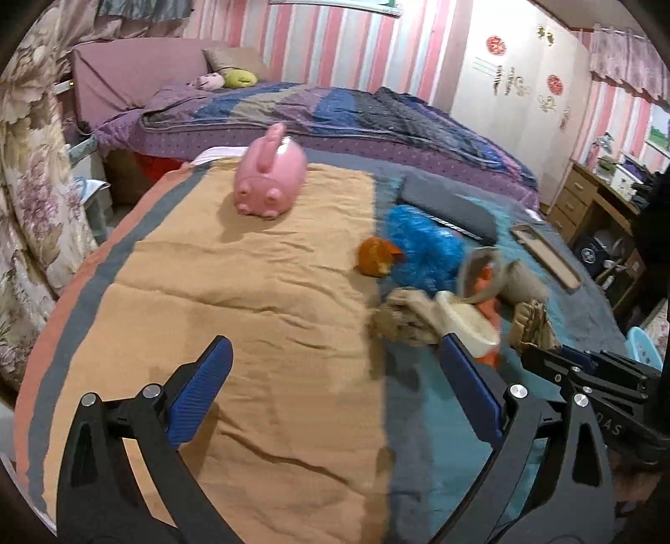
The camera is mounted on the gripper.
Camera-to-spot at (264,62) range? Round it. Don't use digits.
two hundred two centimetres
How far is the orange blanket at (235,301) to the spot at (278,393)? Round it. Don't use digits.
eight centimetres
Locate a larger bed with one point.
(335,112)
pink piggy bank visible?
yes
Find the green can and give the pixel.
no green can visible
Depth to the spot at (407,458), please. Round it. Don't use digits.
eleven centimetres
